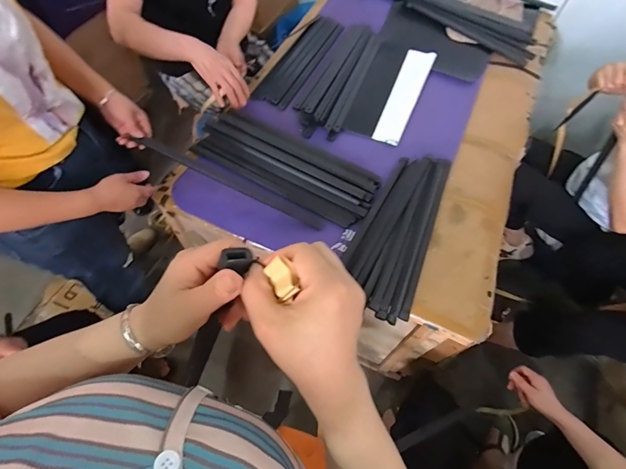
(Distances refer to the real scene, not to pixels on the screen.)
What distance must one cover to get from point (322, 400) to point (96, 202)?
1.892 ft

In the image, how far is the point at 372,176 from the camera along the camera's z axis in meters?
0.86

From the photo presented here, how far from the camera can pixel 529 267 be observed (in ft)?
4.76

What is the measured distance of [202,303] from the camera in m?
0.26

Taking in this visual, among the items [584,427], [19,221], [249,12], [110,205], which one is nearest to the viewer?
[19,221]

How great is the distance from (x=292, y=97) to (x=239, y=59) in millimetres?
172

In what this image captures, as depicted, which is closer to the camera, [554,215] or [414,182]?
[414,182]

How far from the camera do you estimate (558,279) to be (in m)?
1.41

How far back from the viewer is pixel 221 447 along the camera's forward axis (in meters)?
0.23

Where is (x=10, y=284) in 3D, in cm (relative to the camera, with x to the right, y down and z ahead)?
(-123.9, 20.4, 145.3)

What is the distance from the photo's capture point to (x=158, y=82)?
69.65 inches

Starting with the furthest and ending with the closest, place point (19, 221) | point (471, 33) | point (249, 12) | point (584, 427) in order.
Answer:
point (471, 33), point (249, 12), point (584, 427), point (19, 221)

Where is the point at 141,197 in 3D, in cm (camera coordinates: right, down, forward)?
(-34.2, -7.4, 70.7)

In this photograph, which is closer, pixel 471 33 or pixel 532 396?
pixel 532 396

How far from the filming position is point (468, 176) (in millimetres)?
921

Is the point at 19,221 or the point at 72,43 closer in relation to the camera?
the point at 19,221

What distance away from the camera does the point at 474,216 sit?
85.1 cm

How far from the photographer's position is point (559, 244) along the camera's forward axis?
4.002 feet

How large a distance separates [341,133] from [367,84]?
207 mm

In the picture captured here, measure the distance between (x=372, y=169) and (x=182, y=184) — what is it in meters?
0.48

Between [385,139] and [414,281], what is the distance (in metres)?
0.43

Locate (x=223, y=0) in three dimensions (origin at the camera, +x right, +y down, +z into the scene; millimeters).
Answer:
(-267, -702, 1063)

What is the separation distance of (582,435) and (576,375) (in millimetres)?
700
